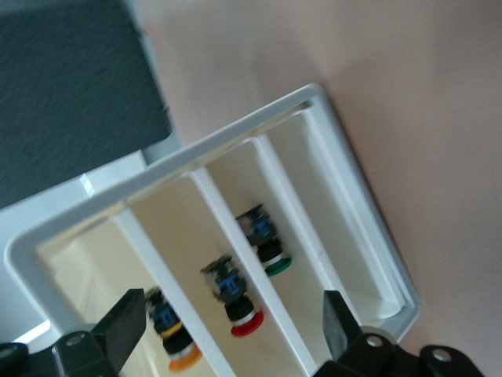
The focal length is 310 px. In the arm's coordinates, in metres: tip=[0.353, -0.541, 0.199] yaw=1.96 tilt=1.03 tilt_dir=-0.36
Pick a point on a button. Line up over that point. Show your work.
Button: pixel (176, 349)
Where the gripper would land: (420, 151)
Gap right in the image ~ -0.061 m
Gap up in the image ~ -0.138 m
Image right, in the arm's axes = (cos(yaw), sin(yaw)) = (cos(1.96), sin(1.96)) = (-0.379, 0.925)
Image up, in the arm's axes = (-sin(yaw), cos(yaw)) = (-0.925, -0.379)
Move = gap right * image right + gap up * image up = -0.061 * (-0.379, 0.925) + (-0.138) * (-0.925, -0.379) = (0.151, -0.004) m
Target = tip + move = (0.353, -0.541) + (0.151, -0.004) = (0.504, -0.545) m
Distance to move = sqrt(0.151**2 + (-0.004)**2) = 0.151 m
Lined up already (within 0.02 m)? 0.151 >= 0.02, so no
